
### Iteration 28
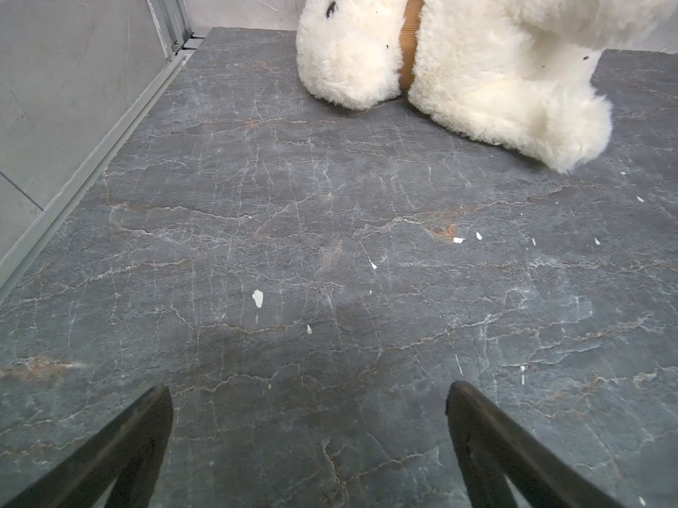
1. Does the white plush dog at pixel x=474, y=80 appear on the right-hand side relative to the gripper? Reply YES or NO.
YES.
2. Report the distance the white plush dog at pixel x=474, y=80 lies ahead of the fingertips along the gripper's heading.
About 16.1 centimetres.

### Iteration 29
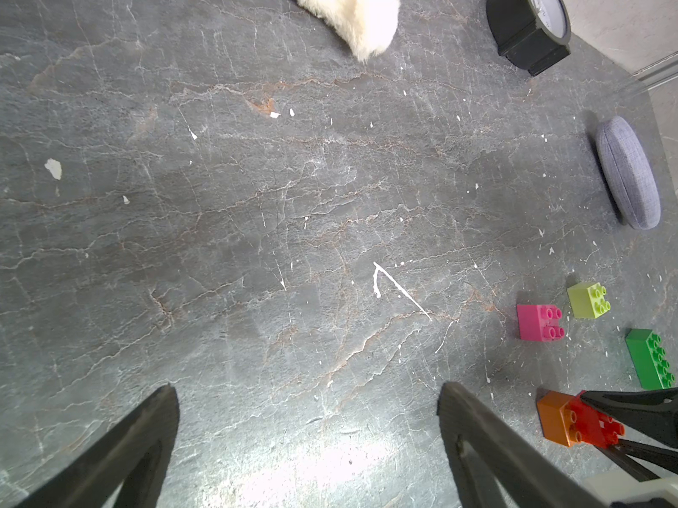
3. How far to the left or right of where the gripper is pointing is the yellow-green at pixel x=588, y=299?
Right 30.8 centimetres.
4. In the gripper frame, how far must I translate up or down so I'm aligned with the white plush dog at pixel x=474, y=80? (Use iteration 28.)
Up 9.3 centimetres.
